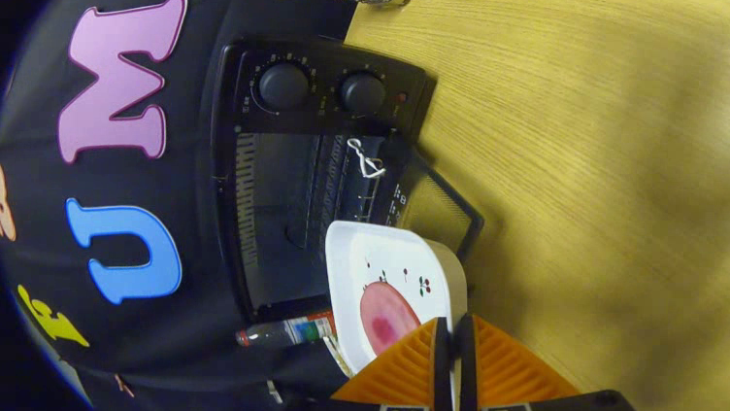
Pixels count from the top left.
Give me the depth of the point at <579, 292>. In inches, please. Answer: about 6.5 inches
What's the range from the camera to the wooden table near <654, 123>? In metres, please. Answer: about 0.115 metres
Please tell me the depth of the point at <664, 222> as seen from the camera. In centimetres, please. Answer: about 11.4 centimetres
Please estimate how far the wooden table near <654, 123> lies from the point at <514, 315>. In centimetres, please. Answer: about 19.0 centimetres
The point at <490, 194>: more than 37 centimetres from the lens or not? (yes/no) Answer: no
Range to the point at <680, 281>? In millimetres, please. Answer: about 103 millimetres
